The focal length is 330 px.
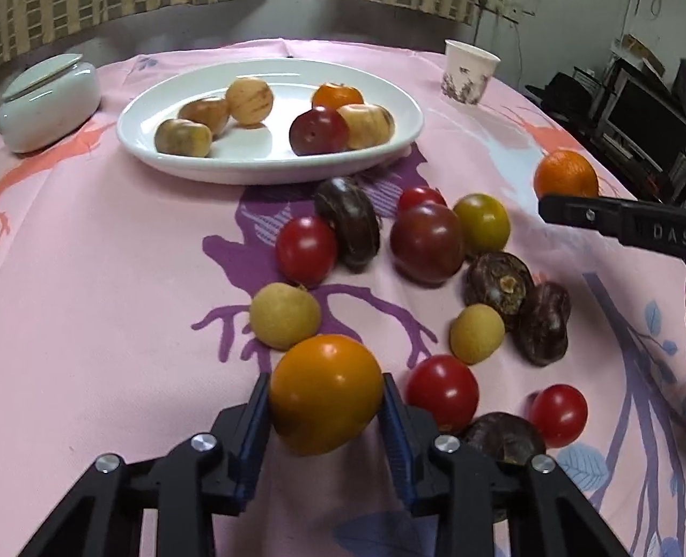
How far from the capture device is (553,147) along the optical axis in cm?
33.3

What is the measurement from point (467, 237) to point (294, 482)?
15.0cm

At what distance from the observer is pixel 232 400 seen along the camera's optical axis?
11.8cm

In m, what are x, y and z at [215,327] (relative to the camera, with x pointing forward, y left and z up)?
(0.137, 0.056, -0.021)

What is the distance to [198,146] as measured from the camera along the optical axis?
18.6 centimetres

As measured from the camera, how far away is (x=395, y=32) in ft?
2.762

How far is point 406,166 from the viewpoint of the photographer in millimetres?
243

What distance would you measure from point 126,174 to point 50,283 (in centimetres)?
10.1

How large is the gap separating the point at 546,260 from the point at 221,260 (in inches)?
8.38

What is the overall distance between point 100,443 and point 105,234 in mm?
122

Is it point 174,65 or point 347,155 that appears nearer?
point 347,155

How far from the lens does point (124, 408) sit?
4.16 inches

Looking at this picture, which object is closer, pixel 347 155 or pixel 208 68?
pixel 347 155

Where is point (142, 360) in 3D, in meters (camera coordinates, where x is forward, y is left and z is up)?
(0.120, 0.086, -0.035)

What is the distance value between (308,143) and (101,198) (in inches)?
5.77

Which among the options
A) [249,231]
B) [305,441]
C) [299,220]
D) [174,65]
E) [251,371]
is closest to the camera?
[305,441]

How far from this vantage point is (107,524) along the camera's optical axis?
0.039 m

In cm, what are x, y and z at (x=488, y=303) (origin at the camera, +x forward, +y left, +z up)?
(15.4, -7.3, -1.2)

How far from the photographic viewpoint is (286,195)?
0.649ft

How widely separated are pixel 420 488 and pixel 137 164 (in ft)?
0.850

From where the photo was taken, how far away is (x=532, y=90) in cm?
99.9

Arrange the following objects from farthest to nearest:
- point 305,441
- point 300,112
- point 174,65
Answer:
point 174,65 → point 300,112 → point 305,441

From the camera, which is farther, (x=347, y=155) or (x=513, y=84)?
(x=513, y=84)
